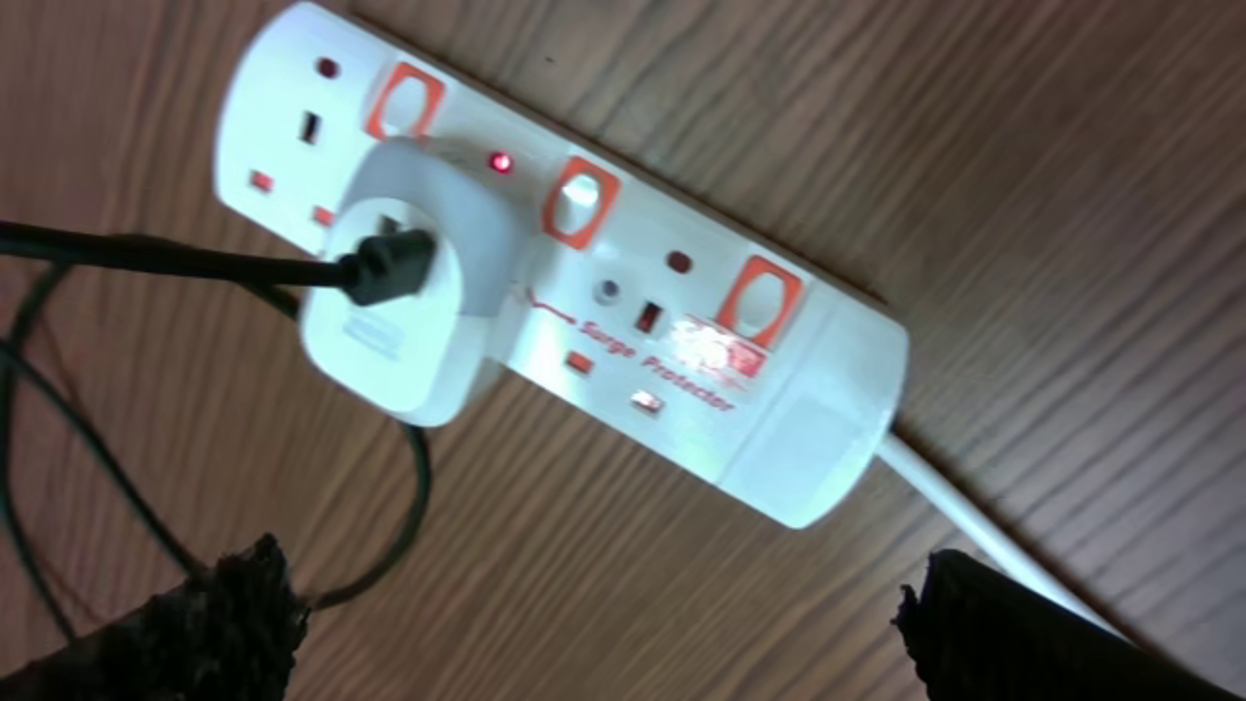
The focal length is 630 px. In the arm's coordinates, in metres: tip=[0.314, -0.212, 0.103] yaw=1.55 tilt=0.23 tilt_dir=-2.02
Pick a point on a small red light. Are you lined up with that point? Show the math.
Small red light: at (499, 158)
Going straight down, the gripper lands at: (683, 379)
Error right in the image ≈ -0.051 m
Error up in the image ≈ 0.056 m
Image right, in the arm's axes = (cos(yaw), sin(yaw)) = (cos(1.55), sin(1.55)) = (0.021, 1.000)
Image up, in the arm's axes = (-sin(yaw), cos(yaw)) = (-1.000, 0.021)
Move = error right × image right + error up × image up = -0.051 × (0.021, 1.000) + 0.056 × (-1.000, 0.021) = (-0.057, -0.050) m
Goal = tip + move = (0.314, -0.212) + (-0.057, -0.050) = (0.257, -0.262) m
Distance to move = √((-0.057)² + (-0.050)²) = 0.076 m
Lined up (within 0.02 m)? 0.076 ≥ 0.02, so no
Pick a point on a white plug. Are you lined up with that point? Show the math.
White plug: at (403, 347)
Going straight down, the gripper lands at: (683, 379)
Error right in the image ≈ -0.063 m
Error up in the image ≈ 0.015 m
Image right, in the arm's axes = (cos(yaw), sin(yaw)) = (cos(1.55), sin(1.55)) = (0.021, 1.000)
Image up, in the arm's axes = (-sin(yaw), cos(yaw)) = (-1.000, 0.021)
Move = error right × image right + error up × image up = -0.063 × (0.021, 1.000) + 0.015 × (-1.000, 0.021) = (-0.016, -0.063) m
Goal = tip + move = (0.314, -0.212) + (-0.016, -0.063) = (0.298, -0.275) m
Distance to move = √((-0.016)² + (-0.063)²) = 0.065 m
Lined up (within 0.02 m)? 0.065 ≥ 0.02, so no
